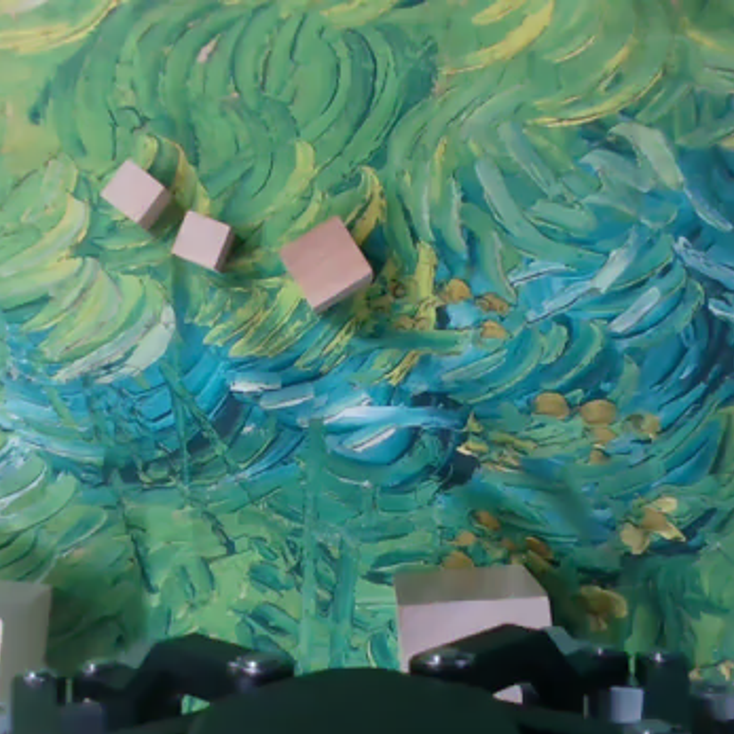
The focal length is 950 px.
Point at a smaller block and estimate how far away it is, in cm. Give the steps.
Pixel: (134, 191)
Opposite edges: (115, 177), (161, 211)
Apparent size = √((161 − 115)² + (211 − 177)²) = 57 px
True size ≈ 2.3 cm
Depth = focal length × true size / apparent size = 950 × 2.3 / 57 = 38.3 cm
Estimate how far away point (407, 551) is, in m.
0.422
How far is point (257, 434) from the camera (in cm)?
42.1
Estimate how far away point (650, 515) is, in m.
0.425
